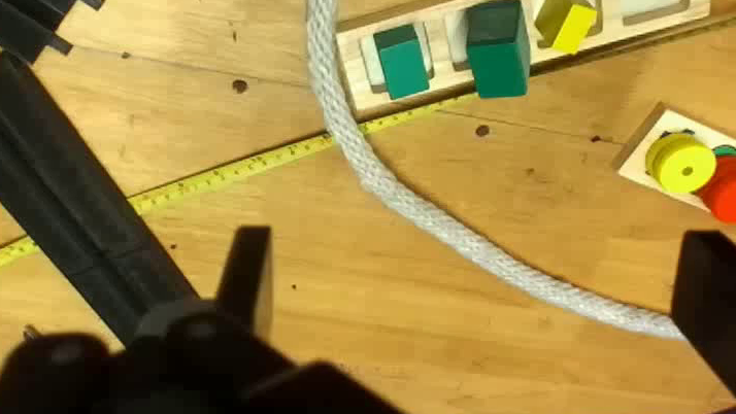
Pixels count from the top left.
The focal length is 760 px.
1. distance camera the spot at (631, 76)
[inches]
around 18.7 inches
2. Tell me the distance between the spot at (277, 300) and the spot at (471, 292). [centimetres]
around 14.5 centimetres
